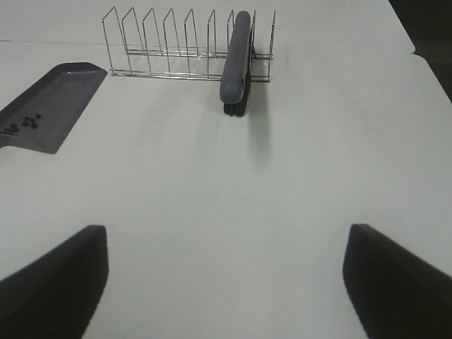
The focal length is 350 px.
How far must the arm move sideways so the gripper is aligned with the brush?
20 mm right
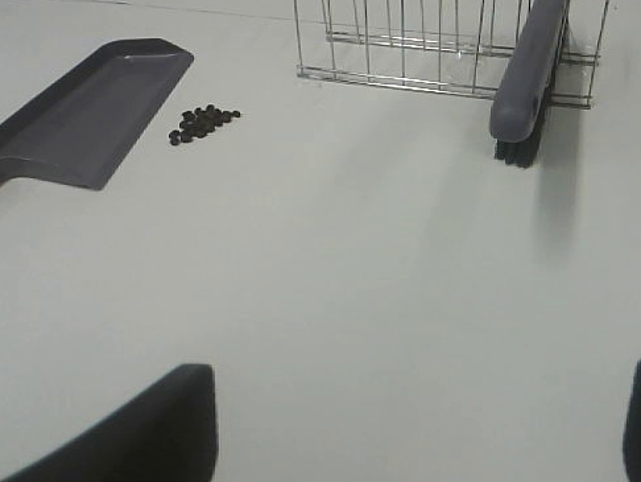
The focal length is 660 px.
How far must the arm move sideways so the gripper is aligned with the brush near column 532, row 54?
92 mm right
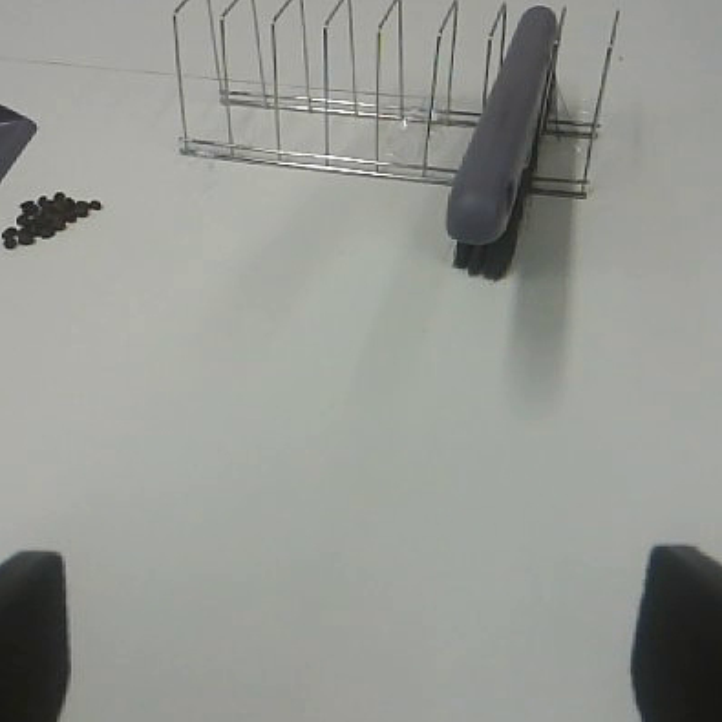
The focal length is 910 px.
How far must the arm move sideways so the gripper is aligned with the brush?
88 mm right
